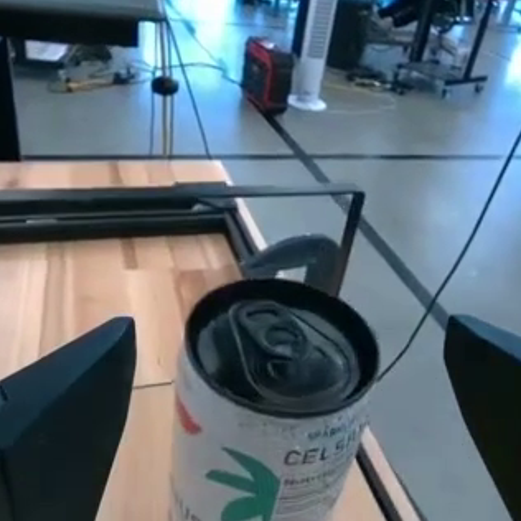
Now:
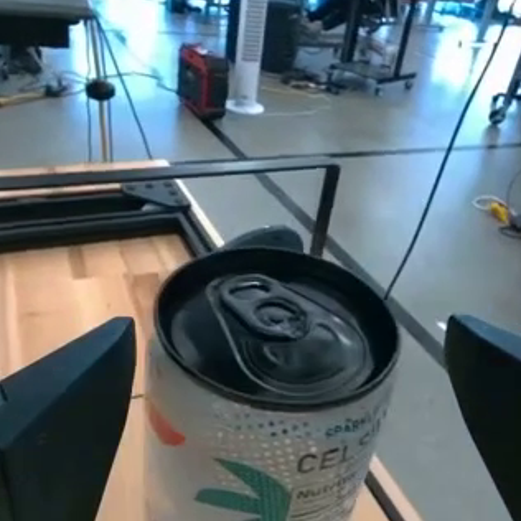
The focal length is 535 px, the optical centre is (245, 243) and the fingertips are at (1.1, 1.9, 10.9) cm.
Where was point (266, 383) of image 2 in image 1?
[265, 393]
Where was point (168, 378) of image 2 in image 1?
[191, 381]
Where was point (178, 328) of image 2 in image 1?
[202, 342]
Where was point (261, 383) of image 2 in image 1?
[261, 392]
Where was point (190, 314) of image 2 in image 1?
[213, 331]
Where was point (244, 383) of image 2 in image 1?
[248, 391]
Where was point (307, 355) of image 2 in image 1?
[301, 372]
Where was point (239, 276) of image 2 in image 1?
[257, 302]
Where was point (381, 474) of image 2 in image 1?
[383, 470]
